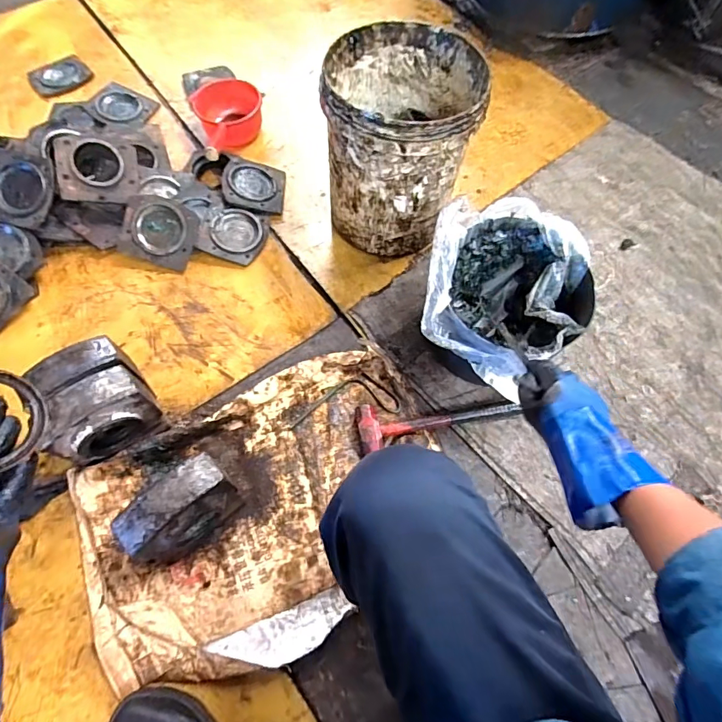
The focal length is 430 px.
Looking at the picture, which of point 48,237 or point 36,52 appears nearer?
point 48,237

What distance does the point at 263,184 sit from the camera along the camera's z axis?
39.92 inches

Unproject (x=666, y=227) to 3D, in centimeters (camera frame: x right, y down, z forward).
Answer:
(68.3, -29.7, 96.8)

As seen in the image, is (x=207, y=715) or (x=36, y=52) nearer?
(x=207, y=715)

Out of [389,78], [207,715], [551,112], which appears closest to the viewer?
[207,715]

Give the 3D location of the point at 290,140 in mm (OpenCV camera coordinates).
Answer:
(-183, -571, 1122)

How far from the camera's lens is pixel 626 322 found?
0.883 meters

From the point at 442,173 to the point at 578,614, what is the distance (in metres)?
0.782

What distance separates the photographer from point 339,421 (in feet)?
2.646

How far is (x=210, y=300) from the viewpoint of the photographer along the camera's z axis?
3.005ft

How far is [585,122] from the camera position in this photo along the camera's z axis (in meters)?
1.134

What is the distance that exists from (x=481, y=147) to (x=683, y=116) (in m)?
0.549

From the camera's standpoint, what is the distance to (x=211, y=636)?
65.4cm

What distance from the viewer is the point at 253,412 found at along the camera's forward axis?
0.803 meters

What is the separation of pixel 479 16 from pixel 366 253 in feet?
3.251

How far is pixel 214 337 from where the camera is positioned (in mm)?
880

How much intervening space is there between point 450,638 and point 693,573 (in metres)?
0.190

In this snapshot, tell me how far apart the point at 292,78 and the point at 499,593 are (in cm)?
134.9

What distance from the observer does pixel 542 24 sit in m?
1.262

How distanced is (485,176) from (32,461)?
1068mm

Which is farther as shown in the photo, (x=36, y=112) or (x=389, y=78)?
(x=36, y=112)

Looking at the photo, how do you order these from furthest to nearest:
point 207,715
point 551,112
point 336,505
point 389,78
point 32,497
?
point 551,112, point 389,78, point 32,497, point 207,715, point 336,505

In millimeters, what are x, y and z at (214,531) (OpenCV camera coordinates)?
(-244, 284, 723)
